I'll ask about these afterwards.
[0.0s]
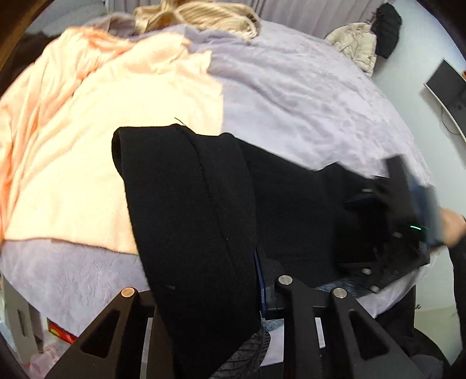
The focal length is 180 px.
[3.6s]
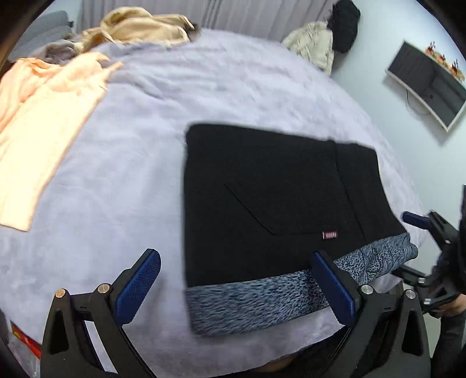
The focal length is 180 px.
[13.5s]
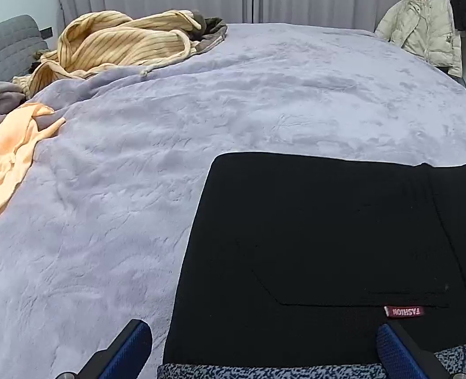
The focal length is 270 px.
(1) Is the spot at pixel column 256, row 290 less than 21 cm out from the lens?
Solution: yes
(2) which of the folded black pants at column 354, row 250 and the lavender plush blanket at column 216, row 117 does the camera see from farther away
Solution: the lavender plush blanket
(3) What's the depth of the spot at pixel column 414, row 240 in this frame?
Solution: 13.0 cm
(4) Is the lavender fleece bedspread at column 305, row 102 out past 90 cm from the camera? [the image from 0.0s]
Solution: no
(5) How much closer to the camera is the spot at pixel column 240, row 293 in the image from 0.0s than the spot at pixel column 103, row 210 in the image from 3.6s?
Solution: 7.8 cm
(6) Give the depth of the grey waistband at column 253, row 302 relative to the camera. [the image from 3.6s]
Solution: 10.7 cm
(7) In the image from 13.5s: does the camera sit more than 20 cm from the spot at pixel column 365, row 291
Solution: no
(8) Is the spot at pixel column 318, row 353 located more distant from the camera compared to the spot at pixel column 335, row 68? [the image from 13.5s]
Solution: no
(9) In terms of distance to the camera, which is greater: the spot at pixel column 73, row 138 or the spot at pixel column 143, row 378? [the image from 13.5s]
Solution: the spot at pixel column 73, row 138
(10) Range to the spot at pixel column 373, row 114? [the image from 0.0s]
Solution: 46.5 cm
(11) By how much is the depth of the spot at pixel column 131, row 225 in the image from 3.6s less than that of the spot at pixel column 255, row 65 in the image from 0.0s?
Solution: 25.4 cm
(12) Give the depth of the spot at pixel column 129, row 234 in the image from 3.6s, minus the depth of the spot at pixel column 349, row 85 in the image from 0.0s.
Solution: -36.0 cm
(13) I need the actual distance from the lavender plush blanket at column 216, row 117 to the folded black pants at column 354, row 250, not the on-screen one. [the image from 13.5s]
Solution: 28.5 cm
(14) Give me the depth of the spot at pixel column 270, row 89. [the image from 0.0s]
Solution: 36.6 cm
